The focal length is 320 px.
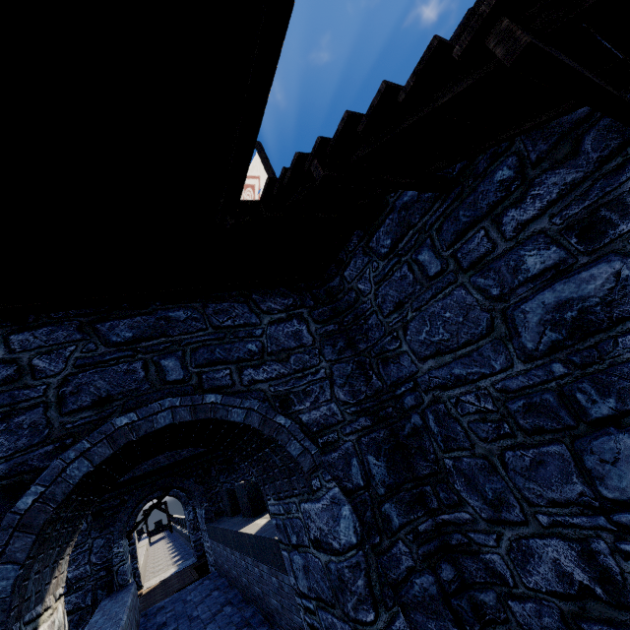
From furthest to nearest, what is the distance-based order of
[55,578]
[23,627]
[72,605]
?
[72,605]
[55,578]
[23,627]

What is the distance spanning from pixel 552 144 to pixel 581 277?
3.75 ft

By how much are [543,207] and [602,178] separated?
415mm

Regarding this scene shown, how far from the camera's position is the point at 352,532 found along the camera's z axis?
3.66 m

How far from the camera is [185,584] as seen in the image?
1439 cm

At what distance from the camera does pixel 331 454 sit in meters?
4.27

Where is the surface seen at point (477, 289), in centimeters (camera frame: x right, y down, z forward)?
(175, -27, 339)

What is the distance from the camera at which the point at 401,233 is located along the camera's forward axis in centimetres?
414

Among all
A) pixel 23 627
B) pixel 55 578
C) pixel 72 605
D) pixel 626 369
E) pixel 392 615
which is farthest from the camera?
pixel 72 605

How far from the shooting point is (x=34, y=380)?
338 cm

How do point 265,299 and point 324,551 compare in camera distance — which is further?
point 265,299

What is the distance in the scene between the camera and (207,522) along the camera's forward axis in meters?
12.9

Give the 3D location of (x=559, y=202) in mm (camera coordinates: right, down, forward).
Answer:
(2076, -957, 2674)

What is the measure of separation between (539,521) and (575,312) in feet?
7.18

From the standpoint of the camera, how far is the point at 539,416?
306 cm

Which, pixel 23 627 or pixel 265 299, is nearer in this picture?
pixel 23 627

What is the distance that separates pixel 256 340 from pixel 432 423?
2.70 m

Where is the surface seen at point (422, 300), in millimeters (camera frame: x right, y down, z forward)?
(1375, -182, 4020)

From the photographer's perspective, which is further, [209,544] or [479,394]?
[209,544]

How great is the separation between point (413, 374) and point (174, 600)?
12777 mm

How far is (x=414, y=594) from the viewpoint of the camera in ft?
12.6

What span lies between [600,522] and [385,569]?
2.35 metres

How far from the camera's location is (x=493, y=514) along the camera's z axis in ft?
11.9
